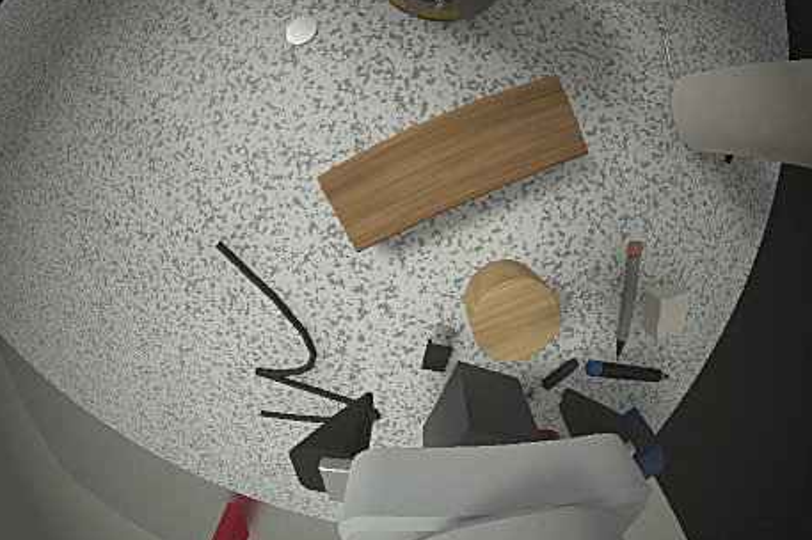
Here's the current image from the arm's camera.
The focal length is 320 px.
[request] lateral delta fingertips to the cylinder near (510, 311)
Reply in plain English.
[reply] The arm's lateral step to align the jaws with the cylinder near (510, 311) is 0.020 metres right.
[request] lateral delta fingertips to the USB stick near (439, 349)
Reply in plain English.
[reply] The arm's lateral step to align the jaws with the USB stick near (439, 349) is 0.012 metres left.
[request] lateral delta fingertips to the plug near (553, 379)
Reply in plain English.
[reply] The arm's lateral step to align the jaws with the plug near (553, 379) is 0.067 metres right.
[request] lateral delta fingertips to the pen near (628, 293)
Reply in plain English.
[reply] The arm's lateral step to align the jaws with the pen near (628, 293) is 0.110 metres right.
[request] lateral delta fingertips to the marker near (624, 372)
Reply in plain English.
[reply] The arm's lateral step to align the jaws with the marker near (624, 372) is 0.126 metres right.
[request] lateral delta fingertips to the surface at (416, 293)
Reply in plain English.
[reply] The arm's lateral step to align the jaws with the surface at (416, 293) is 0.026 metres left.
